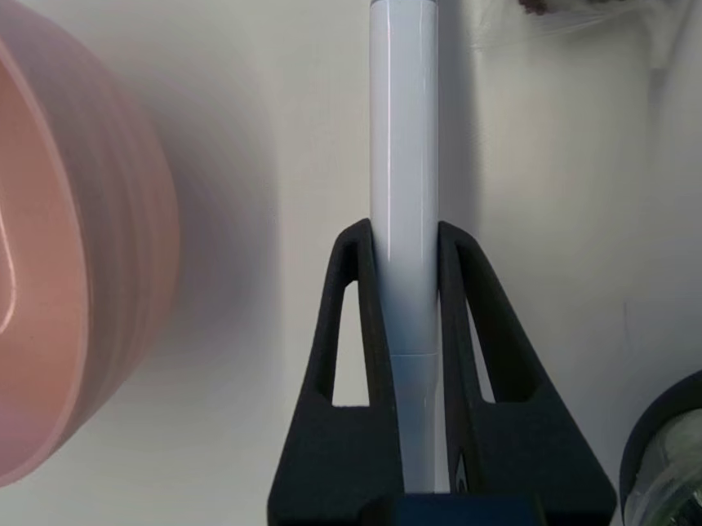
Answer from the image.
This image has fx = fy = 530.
Q1. Find a marker. Give the pixel, then the depth in cm. (Use "n/a" if it's out of view.)
A1. <403, 168>, 12.3 centimeters

